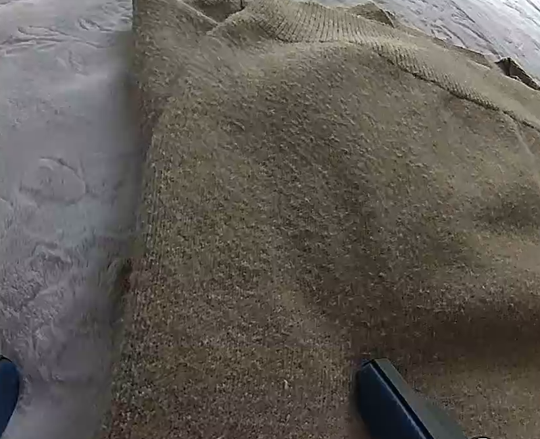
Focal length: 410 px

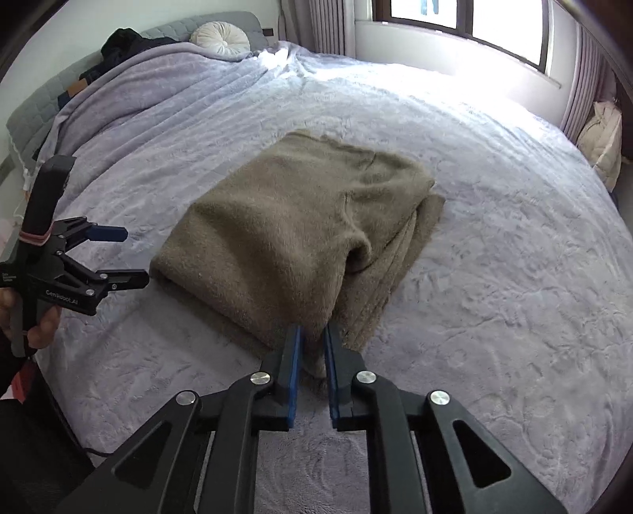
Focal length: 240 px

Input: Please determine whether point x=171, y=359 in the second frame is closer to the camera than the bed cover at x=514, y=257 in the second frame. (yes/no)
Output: yes
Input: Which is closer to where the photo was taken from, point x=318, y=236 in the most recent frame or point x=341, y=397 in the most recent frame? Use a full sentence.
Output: Looking at point x=318, y=236 in the most recent frame and point x=341, y=397 in the most recent frame, the camera sits closer to point x=341, y=397 in the most recent frame.
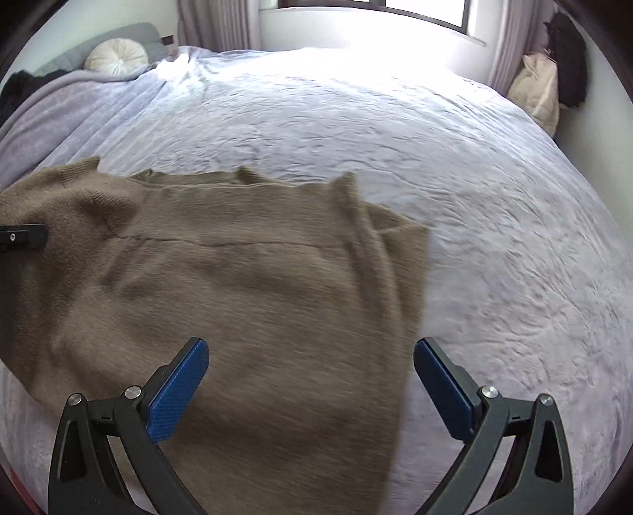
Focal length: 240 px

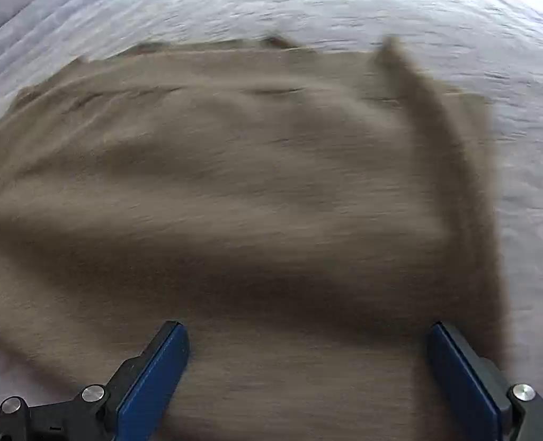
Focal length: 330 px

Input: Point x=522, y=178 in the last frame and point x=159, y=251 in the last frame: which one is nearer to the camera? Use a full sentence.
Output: Depth-wise, of point x=522, y=178 in the last frame and point x=159, y=251 in the last frame, the nearer is point x=159, y=251 in the last frame.
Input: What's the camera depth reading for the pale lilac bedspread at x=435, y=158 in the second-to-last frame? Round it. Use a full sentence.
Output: From the lens, the pale lilac bedspread at x=435, y=158 in the second-to-last frame is about 0.25m away.
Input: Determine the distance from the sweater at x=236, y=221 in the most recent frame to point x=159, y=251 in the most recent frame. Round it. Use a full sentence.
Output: The vector from the sweater at x=236, y=221 in the most recent frame to point x=159, y=251 in the most recent frame has a length of 0.04m.
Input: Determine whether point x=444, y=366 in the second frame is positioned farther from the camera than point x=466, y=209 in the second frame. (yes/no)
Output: no
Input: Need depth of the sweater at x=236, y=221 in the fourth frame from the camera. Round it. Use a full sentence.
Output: In camera coordinates, the sweater at x=236, y=221 in the fourth frame has a depth of 0.14m.
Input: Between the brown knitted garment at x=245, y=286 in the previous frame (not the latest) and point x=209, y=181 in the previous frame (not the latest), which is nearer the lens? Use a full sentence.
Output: Comparing how far point x=209, y=181 in the previous frame (not the latest) and the brown knitted garment at x=245, y=286 in the previous frame (not the latest) are from the camera, the nearer is the brown knitted garment at x=245, y=286 in the previous frame (not the latest).
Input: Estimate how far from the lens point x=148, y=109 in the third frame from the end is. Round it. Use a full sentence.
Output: Point x=148, y=109 in the third frame from the end sits 0.54m from the camera.
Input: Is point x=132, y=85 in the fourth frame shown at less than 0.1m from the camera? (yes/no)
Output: no
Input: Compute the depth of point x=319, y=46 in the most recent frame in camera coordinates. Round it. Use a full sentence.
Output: The estimated depth of point x=319, y=46 in the most recent frame from the camera is 0.26m.
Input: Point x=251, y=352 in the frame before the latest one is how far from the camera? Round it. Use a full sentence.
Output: Along the camera's viewing axis, point x=251, y=352 in the frame before the latest one is 0.13m out.
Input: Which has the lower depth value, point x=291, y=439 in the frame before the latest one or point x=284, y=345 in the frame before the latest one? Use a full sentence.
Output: Between point x=291, y=439 in the frame before the latest one and point x=284, y=345 in the frame before the latest one, the one that comes first in depth is point x=291, y=439 in the frame before the latest one.
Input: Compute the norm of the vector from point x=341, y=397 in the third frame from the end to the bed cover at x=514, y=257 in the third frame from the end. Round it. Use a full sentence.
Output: The distance of point x=341, y=397 in the third frame from the end from the bed cover at x=514, y=257 in the third frame from the end is about 0.24m.
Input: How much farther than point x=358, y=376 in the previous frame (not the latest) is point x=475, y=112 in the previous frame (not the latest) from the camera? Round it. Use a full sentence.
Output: Subtracting the depth of point x=358, y=376 in the previous frame (not the latest) from that of point x=475, y=112 in the previous frame (not the latest) gives 0.27m.
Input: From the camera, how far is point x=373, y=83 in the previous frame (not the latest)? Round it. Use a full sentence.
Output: The camera is separated from point x=373, y=83 in the previous frame (not the latest) by 0.45m.
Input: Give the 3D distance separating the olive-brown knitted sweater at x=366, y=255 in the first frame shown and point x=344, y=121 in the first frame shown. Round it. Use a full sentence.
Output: The distance separating the olive-brown knitted sweater at x=366, y=255 in the first frame shown and point x=344, y=121 in the first frame shown is roughly 0.06m.
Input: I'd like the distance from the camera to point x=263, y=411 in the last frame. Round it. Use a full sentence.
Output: The depth of point x=263, y=411 in the last frame is 0.10m.
